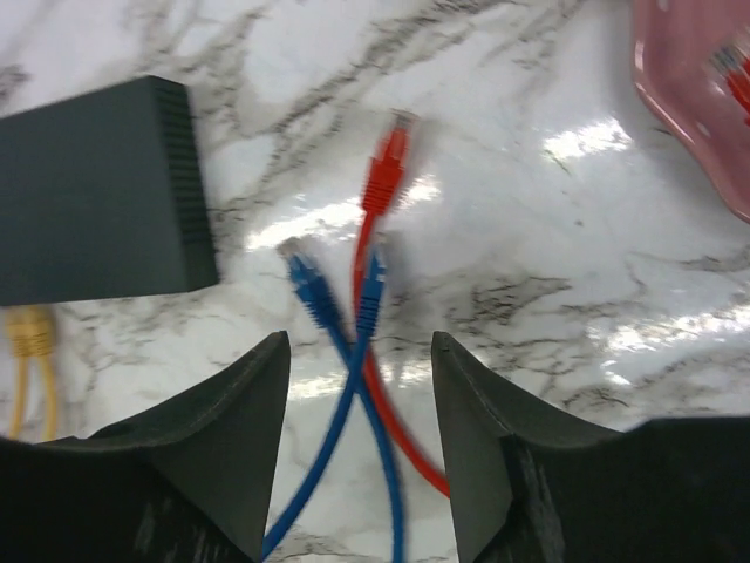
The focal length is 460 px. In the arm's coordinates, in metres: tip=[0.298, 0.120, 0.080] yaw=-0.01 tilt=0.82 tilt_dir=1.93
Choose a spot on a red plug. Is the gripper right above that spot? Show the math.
Red plug: at (384, 164)
Going straight down, the gripper lands at: (413, 311)
Gap right in the picture ~ -0.007 m
Gap up in the picture ~ 0.062 m
Picture right, in the arm's axes = (cos(yaw), sin(yaw)) = (cos(-0.01), sin(-0.01)) = (1.000, -0.010)
Picture up, in the arm's axes = (-sin(yaw), cos(yaw)) = (0.010, 1.000)
Move = gap right * picture right + gap up * picture up = -0.007 * (1.000, -0.010) + 0.062 * (0.010, 1.000) = (-0.006, 0.062) m
Target = tip + move = (0.298, 0.120) + (-0.006, 0.062) = (0.292, 0.182) m
Distance to move = sqrt((-0.006)**2 + 0.062**2) = 0.062 m
Lined up (within 0.02 m)? 0.062 >= 0.02, so no
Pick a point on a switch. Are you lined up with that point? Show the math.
Switch: at (94, 198)
Going straight down, the gripper lands at: (413, 311)
Gap right in the picture ~ -0.153 m
Gap up in the picture ~ 0.052 m
Picture right, in the arm's axes = (cos(yaw), sin(yaw)) = (cos(-0.01), sin(-0.01)) = (1.000, -0.010)
Picture up, in the arm's axes = (-sin(yaw), cos(yaw)) = (0.010, 1.000)
Move = gap right * picture right + gap up * picture up = -0.153 * (1.000, -0.010) + 0.052 * (0.010, 1.000) = (-0.152, 0.054) m
Target = tip + move = (0.298, 0.120) + (-0.152, 0.054) = (0.146, 0.174) m
Distance to move = sqrt((-0.152)**2 + 0.054**2) = 0.161 m
Lined up (within 0.02 m)? 0.161 >= 0.02, so no
